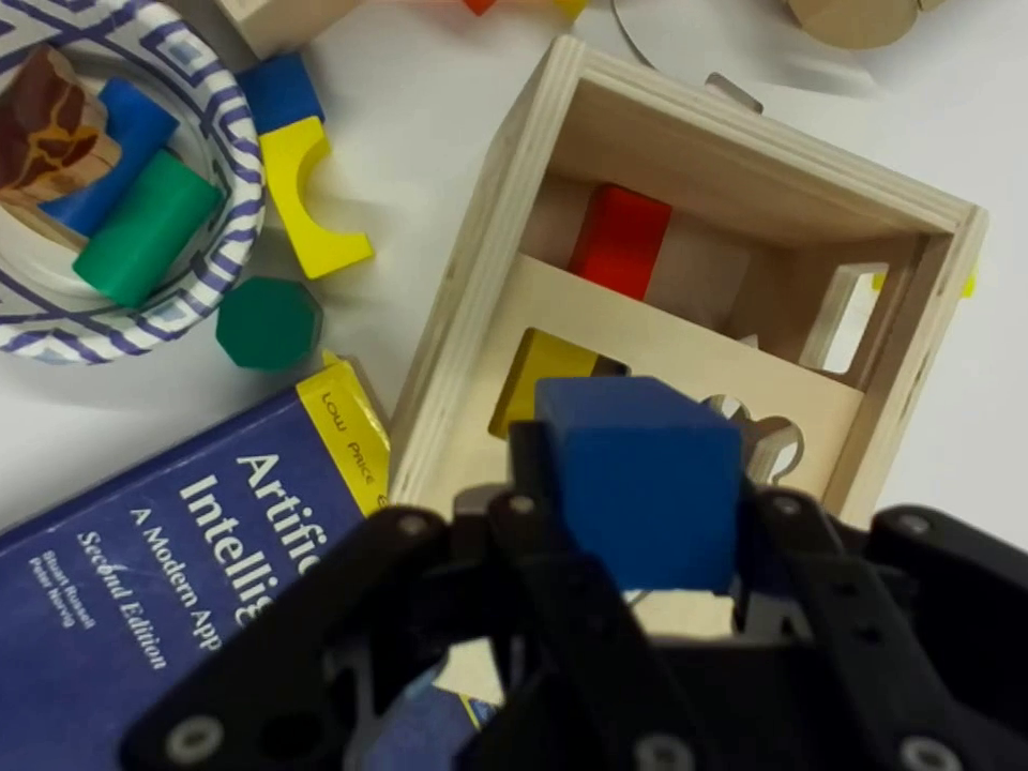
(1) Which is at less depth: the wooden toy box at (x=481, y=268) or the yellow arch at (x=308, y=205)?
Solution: the wooden toy box
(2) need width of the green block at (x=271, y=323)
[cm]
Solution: approximately 4.0 cm
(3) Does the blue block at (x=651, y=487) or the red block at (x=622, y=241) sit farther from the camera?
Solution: the red block
